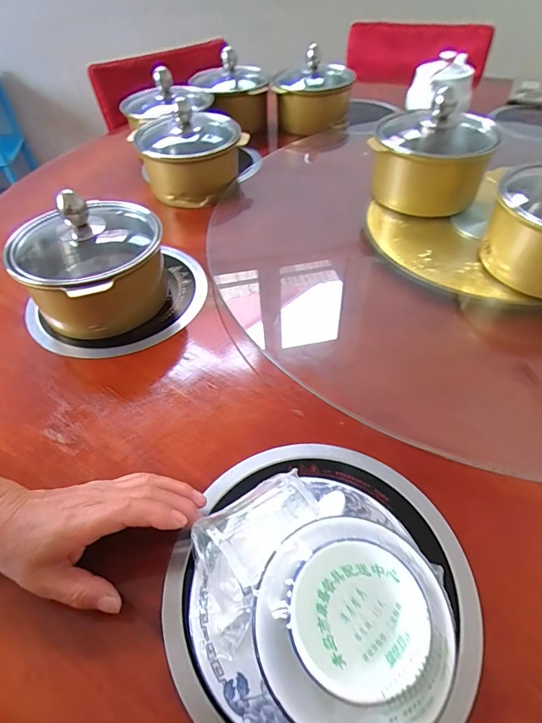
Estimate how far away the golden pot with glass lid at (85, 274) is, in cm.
45.7
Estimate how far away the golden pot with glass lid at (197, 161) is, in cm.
66.6
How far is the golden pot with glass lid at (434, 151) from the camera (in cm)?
59.4
